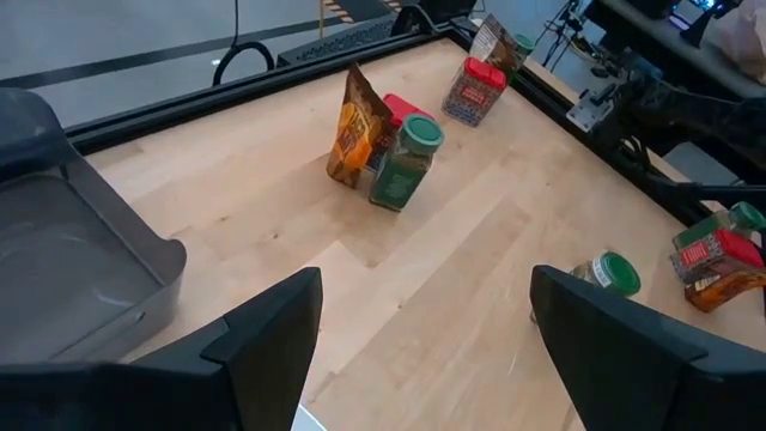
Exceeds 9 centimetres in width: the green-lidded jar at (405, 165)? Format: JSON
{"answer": false}
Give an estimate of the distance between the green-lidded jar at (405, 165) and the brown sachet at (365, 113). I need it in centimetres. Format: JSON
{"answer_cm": 6.5}
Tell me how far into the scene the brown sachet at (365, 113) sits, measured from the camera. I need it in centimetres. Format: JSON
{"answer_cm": 37.8}
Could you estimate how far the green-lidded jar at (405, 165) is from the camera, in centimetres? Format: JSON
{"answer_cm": 39.1}
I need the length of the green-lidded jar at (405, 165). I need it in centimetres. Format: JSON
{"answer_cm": 10.9}
